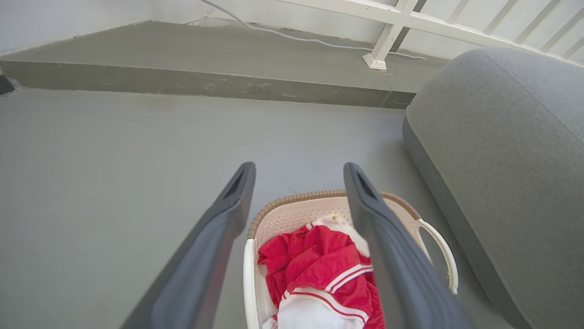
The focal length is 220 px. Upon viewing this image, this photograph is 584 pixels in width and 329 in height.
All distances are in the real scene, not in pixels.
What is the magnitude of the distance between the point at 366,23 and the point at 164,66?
74.0 centimetres

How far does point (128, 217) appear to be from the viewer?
0.381 metres

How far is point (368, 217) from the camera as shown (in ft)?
0.259

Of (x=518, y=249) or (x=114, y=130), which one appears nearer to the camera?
(x=518, y=249)

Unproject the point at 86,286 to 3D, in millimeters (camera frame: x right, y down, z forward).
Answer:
(-303, 192, 310)

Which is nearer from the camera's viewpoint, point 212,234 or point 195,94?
point 212,234

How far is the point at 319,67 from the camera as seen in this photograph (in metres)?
0.689

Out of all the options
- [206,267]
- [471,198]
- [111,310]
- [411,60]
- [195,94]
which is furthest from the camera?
[411,60]

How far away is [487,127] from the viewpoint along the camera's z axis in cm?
39.0

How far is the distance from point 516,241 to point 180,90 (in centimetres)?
75.6

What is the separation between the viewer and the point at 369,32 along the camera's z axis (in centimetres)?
87.8

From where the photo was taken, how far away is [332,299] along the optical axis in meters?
0.313

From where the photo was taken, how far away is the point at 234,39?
674 mm

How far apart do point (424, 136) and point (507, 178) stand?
0.189 meters

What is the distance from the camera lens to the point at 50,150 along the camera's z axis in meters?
0.413

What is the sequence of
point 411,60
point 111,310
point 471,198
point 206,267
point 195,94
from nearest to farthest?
1. point 206,267
2. point 111,310
3. point 471,198
4. point 195,94
5. point 411,60

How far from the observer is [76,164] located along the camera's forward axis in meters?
0.410

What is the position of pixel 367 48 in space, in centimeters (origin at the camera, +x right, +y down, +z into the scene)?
(30.3, -42.9, 86.7)

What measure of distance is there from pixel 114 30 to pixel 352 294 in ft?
2.676

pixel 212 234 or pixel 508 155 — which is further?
pixel 508 155

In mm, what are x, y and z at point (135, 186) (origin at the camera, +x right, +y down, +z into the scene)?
(-296, 56, 415)

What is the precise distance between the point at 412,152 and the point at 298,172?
0.304 m

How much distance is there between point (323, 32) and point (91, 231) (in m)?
0.909
